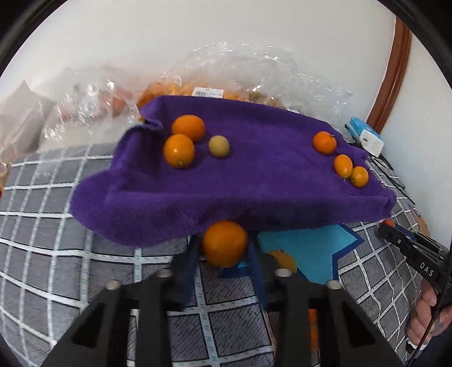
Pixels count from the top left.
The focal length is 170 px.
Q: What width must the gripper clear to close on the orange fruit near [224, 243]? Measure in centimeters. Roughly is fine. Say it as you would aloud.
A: Three centimetres
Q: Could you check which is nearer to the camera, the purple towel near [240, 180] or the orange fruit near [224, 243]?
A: The orange fruit
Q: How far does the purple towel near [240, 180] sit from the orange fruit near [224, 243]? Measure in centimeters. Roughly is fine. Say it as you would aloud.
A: Eight centimetres
